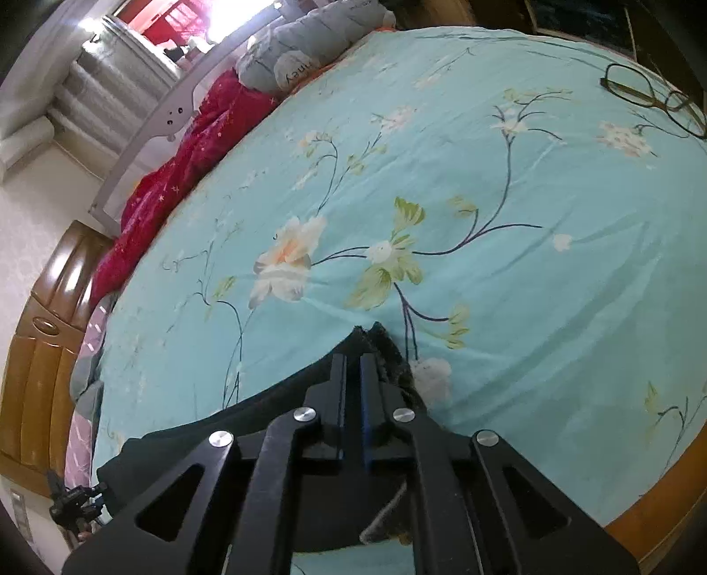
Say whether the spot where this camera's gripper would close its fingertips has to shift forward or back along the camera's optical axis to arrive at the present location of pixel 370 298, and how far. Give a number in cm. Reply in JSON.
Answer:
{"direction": "forward", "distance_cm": 4.7}

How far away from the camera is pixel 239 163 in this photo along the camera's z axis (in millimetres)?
591

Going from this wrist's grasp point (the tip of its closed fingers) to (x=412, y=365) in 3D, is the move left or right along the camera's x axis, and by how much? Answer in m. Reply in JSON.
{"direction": "right", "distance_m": 0.032}

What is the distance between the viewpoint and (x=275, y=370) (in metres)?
0.19

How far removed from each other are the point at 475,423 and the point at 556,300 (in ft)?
0.24

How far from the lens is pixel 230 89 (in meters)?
0.79

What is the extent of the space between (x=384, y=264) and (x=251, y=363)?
13.6 centimetres

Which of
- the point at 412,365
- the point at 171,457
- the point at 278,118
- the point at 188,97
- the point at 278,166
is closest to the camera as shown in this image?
the point at 412,365

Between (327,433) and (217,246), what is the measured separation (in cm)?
39.9

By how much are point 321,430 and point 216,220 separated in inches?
19.63

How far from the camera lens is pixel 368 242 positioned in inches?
7.93

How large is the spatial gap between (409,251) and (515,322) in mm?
83

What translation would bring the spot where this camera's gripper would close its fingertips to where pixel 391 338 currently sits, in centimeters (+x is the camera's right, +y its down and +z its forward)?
(2.3, -1.0, 2.5)

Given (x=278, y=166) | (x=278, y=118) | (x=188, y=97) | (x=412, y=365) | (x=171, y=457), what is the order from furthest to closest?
(x=188, y=97) → (x=278, y=118) → (x=278, y=166) → (x=171, y=457) → (x=412, y=365)

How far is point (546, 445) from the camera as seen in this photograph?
86 millimetres

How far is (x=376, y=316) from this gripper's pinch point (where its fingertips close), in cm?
4.6

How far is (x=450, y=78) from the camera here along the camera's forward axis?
0.26 m

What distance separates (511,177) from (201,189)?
841mm

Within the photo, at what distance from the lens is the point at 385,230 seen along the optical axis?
19.8cm

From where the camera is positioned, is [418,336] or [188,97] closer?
[418,336]

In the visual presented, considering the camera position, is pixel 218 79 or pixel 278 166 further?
pixel 218 79

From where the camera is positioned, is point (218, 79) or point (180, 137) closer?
point (218, 79)

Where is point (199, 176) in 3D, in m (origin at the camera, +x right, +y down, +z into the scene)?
(-0.529, -0.408, 0.793)

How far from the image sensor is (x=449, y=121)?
216mm

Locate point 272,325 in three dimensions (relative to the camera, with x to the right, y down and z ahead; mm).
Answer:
(-64, 27, 220)

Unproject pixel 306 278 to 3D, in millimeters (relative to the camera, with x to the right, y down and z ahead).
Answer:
(-36, -11, 223)

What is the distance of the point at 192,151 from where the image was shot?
779 mm
